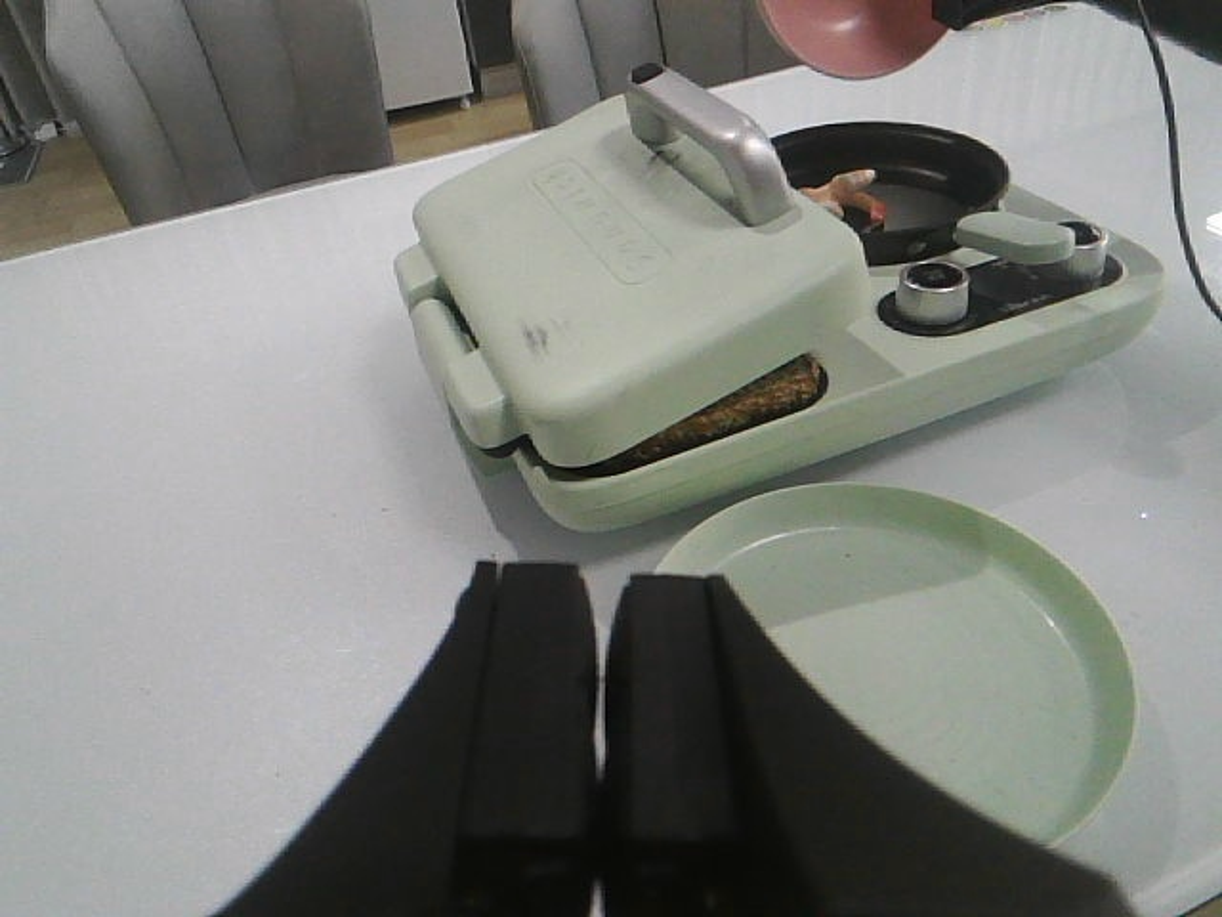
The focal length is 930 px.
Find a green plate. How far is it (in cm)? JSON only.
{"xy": [948, 635], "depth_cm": 38.1}
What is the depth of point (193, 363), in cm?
62.6
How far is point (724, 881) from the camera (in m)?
0.077
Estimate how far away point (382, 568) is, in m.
0.450
